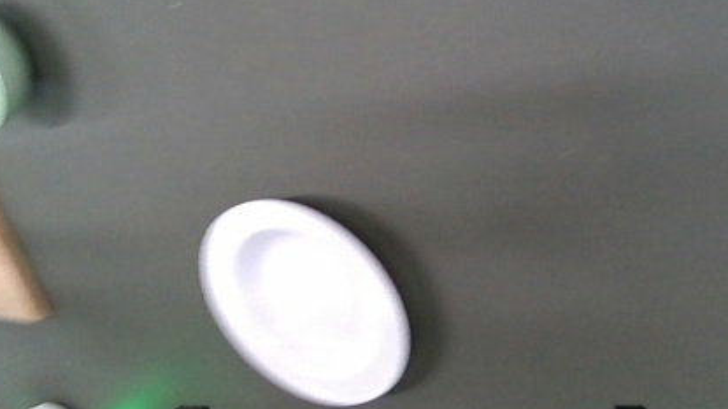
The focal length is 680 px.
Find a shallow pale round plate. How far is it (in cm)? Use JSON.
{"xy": [307, 306], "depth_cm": 65.5}
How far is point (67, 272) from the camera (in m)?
0.833
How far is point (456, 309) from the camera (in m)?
0.587
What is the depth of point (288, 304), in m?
0.666
